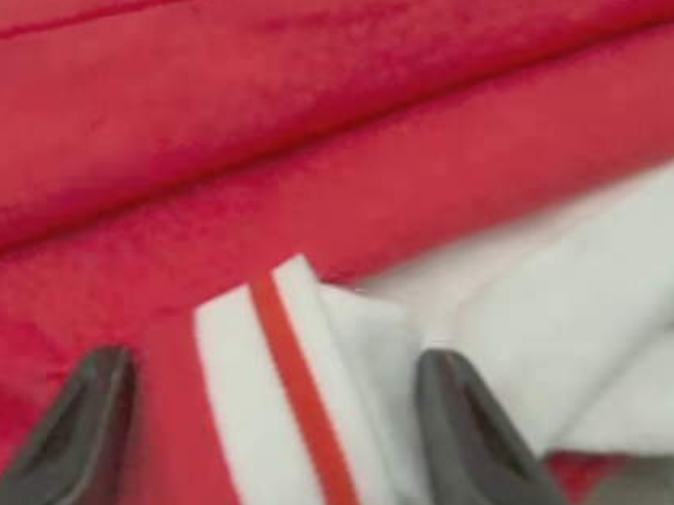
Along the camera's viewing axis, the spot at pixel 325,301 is 101mm out.
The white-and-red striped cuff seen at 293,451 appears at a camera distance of 88mm.
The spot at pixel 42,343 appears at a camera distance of 110mm.
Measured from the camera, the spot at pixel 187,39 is 115mm away.
